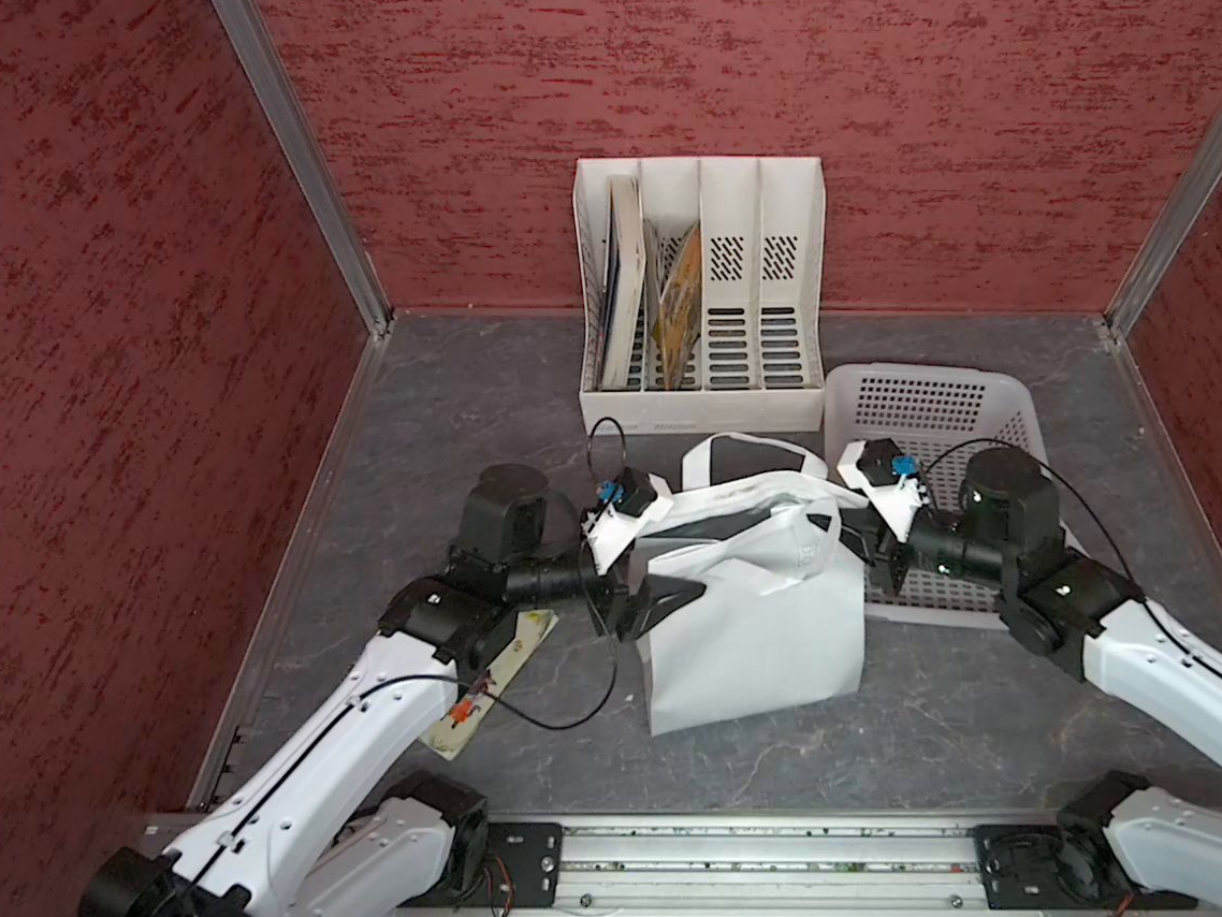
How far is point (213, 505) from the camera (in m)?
0.864
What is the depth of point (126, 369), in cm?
73.9
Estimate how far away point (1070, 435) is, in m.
1.098
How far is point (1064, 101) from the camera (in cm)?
98.6
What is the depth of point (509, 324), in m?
1.219
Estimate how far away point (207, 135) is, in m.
0.858
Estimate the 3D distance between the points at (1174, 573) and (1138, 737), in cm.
22.3
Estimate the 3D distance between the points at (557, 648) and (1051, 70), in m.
0.910
